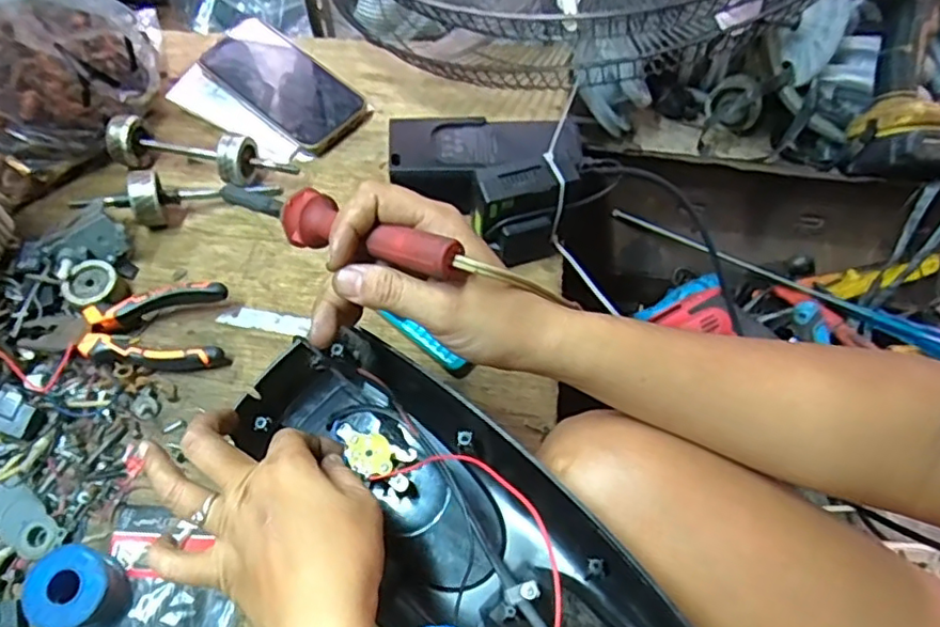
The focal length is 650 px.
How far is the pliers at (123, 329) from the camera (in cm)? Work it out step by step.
Edges: (48, 337), (228, 291)
Actual size parallel to the image plane ≈ 14.4 cm
Apparent size = sqrt((228 - 48)^2 + (337 - 291)^2) = 186 px
Distance from the camera = focal length * actual size / apparent size = 650 * 14.4 / 186 = 50.3 cm
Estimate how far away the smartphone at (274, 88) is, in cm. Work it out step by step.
Edges: (223, 38), (348, 136)
Actual size parallel to the image plane ≈ 15.0 cm
Apparent size = sqrt((348 - 223)^2 + (136 - 38)^2) = 159 px
Distance from the camera = focal length * actual size / apparent size = 650 * 15.0 / 159 = 61.3 cm
